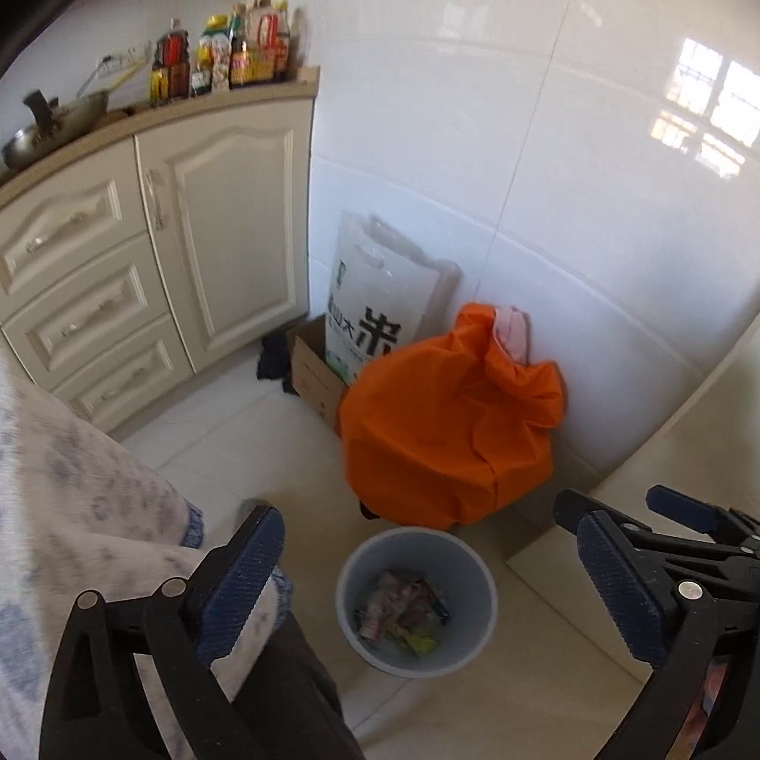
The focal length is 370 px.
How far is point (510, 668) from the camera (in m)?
0.659
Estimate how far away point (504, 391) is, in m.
0.567
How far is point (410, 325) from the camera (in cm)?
63.0
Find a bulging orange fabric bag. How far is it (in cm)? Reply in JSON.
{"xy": [445, 425], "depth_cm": 56.9}
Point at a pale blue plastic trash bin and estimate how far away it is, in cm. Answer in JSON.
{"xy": [442, 558], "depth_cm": 59.9}
